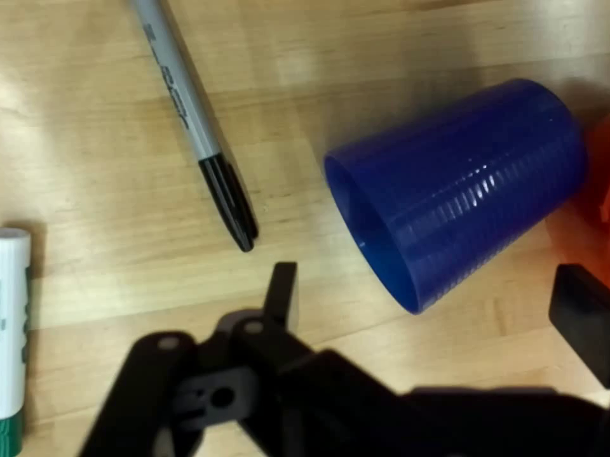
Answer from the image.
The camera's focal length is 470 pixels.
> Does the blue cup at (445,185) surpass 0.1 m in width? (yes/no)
No.
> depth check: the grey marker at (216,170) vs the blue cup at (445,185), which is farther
grey marker
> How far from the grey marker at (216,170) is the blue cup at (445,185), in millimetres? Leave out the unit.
107
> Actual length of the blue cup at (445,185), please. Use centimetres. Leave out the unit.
11.2
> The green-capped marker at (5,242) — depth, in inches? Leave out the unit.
8.1
